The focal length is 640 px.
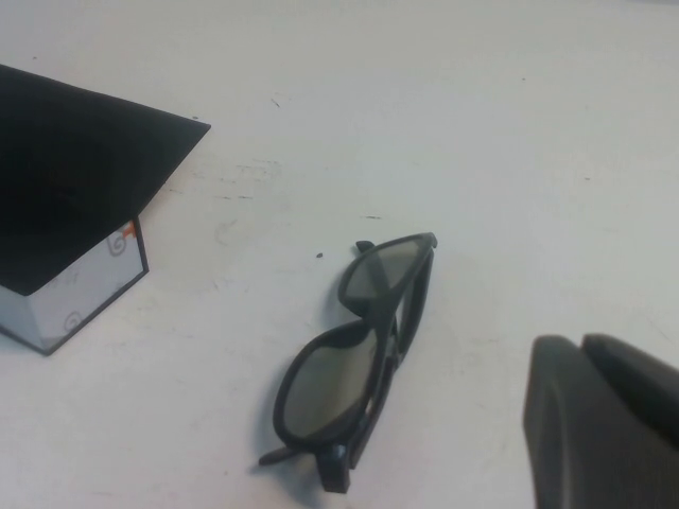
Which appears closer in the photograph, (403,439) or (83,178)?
(403,439)

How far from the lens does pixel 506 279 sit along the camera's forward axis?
13.17 inches

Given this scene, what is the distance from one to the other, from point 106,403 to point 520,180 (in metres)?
0.279

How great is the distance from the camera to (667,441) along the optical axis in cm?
8.1

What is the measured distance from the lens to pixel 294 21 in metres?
0.609

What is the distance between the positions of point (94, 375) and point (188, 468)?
0.213 ft

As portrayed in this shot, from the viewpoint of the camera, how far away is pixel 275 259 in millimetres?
341

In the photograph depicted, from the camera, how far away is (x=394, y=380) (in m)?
0.281

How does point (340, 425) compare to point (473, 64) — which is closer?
point (340, 425)

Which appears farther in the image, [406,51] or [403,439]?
[406,51]

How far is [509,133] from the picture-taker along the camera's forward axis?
1.494 feet

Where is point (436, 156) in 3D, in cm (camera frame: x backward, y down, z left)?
(-42.8, -7.1, -7.1)

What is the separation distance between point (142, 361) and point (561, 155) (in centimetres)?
30.4

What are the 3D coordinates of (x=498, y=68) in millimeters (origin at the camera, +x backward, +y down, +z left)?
(-541, -163, -141)

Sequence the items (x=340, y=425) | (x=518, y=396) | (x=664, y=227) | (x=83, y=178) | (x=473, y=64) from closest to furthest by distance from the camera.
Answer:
(x=340, y=425) → (x=518, y=396) → (x=83, y=178) → (x=664, y=227) → (x=473, y=64)

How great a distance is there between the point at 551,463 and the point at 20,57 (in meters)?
0.559

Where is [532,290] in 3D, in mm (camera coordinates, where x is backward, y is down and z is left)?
(-329, 15, -104)

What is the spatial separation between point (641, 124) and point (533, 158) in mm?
105

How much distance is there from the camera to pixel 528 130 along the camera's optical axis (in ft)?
1.502

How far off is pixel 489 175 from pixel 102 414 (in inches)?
10.70

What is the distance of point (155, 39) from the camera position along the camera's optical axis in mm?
563

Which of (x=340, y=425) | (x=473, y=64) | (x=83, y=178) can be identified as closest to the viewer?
(x=340, y=425)

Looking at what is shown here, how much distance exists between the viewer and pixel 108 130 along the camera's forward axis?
34.1cm
